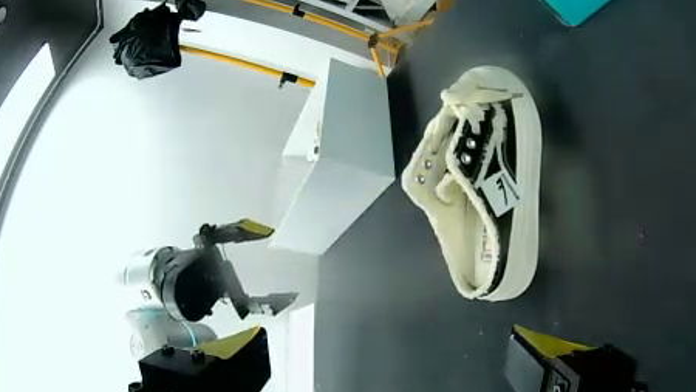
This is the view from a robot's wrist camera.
**Ignore everything else; how wide is the sneaker at 472,172? Give it in inches. A rough figure will do. Return JSON.**
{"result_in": 5}

**Who's farther from the camera here, the shoebox at 337,157 or the sneaker at 472,172? Return JSON.**
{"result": "shoebox"}

**How far is the sneaker at 472,172 from the shoebox at 337,157? Give it in inches. A rough figure will do. Return JSON.**
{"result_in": 12}

